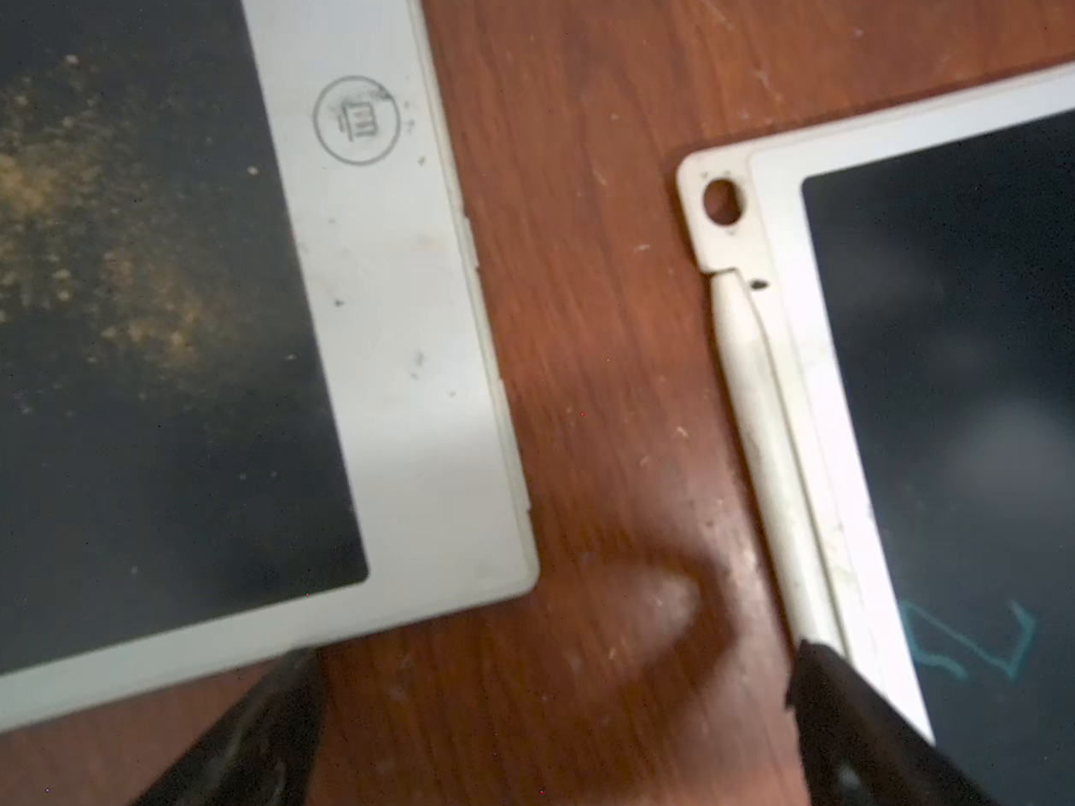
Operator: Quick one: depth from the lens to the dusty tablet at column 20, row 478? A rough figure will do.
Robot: Estimated at 9 centimeters.
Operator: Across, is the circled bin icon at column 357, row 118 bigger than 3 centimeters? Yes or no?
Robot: No.
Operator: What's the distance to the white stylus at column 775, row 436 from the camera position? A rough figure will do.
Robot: Roughly 10 centimeters.
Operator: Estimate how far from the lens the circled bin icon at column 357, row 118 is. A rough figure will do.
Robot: 9 centimeters from the camera.
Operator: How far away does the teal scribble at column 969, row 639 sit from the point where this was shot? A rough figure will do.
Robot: It's about 11 centimeters away.
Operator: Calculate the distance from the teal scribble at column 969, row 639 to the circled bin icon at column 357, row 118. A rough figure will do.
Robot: That's roughly 14 centimeters.
